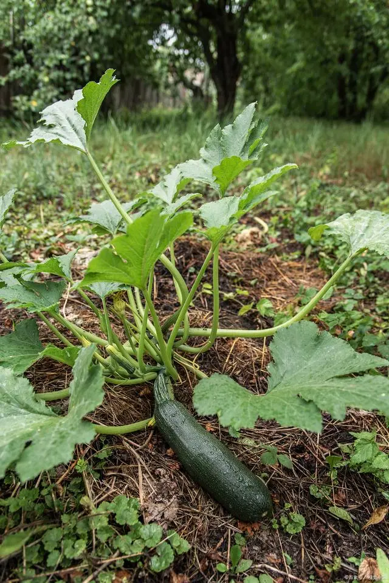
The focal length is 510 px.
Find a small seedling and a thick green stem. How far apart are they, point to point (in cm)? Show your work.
Small seedling: at (236, 558), depth ≈ 68.9 cm
Thick green stem: at (279, 326), depth ≈ 83.2 cm
Gap across the image ≈ 31.1 cm
Depth gap = 83.2 − 68.9 = 14.3 cm
Total distance = √(gap across the image² + depth gap²) = √(31.1² + 14.3²) = 34.2 cm
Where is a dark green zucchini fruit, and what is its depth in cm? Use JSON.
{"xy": [208, 458], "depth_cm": 75.2}
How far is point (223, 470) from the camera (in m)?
0.74
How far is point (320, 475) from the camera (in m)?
0.81
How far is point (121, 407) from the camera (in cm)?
86.5
